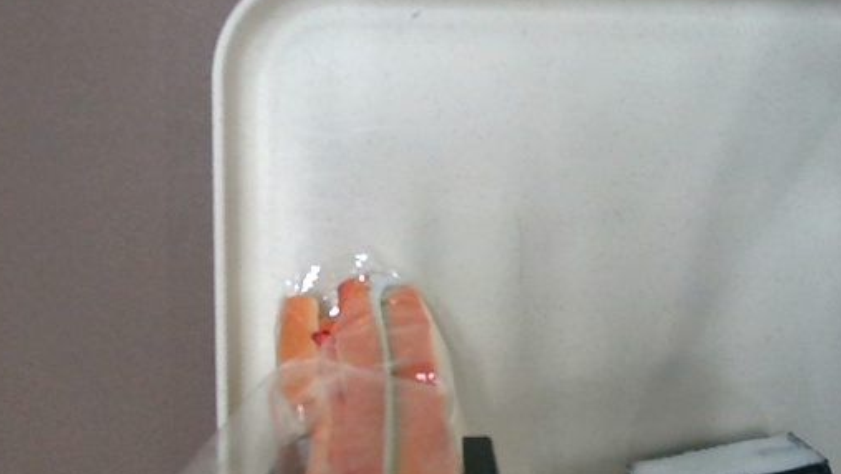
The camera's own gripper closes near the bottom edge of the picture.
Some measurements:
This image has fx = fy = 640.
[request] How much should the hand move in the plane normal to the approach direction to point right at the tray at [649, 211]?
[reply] Right 76 millimetres, up 58 millimetres.
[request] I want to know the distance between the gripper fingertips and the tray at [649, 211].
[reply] ~109 millimetres.
